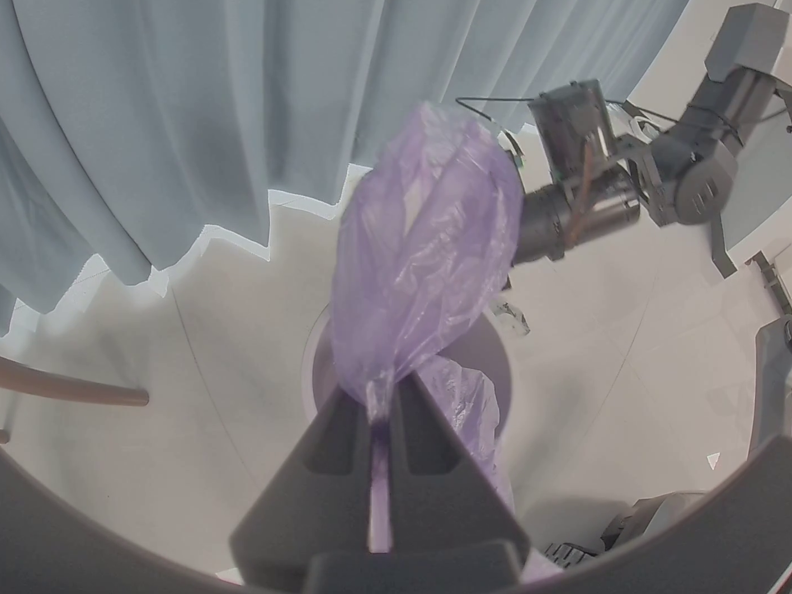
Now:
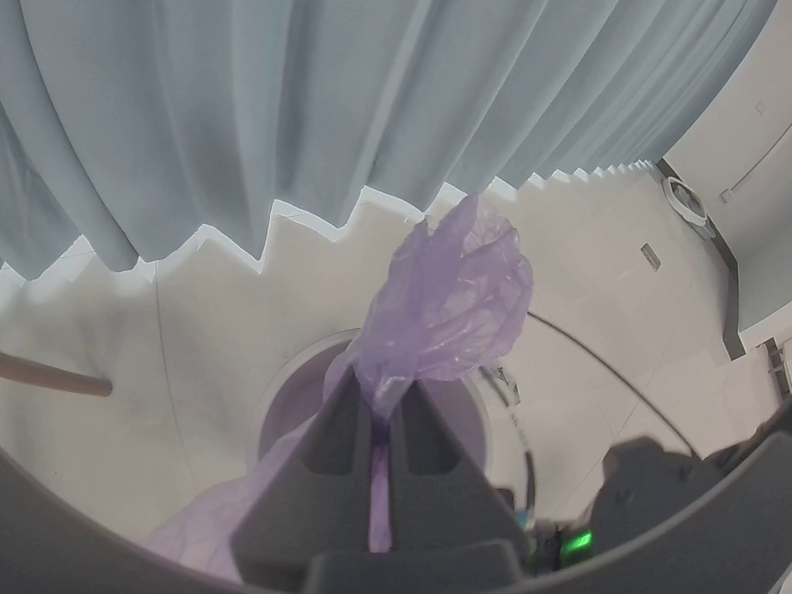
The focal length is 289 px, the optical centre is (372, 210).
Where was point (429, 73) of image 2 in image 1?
[394, 49]
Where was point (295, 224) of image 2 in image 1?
[291, 210]
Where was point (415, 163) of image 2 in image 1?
[394, 134]
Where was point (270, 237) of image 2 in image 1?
[272, 225]
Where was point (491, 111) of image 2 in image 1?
[456, 76]
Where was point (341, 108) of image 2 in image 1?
[322, 92]
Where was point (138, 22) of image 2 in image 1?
[129, 37]
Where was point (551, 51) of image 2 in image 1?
[502, 13]
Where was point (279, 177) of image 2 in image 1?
[270, 167]
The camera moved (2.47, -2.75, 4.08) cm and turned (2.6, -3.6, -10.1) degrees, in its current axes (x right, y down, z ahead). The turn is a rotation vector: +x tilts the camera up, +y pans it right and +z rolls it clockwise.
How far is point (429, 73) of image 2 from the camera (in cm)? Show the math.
Same point in image 1: (394, 49)
Lens distortion: too large to triangulate
Depth by eye: about 44.0 cm
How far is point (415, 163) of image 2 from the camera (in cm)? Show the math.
Same point in image 1: (394, 134)
Lens distortion: small
With the camera's turn undone = (394, 134) rotated by (-2.6, 3.6, 10.1) degrees = (424, 154)
Parallax in x = 424 - 415 = 9 px, too small to triangulate
Depth by eye: about 58.1 cm
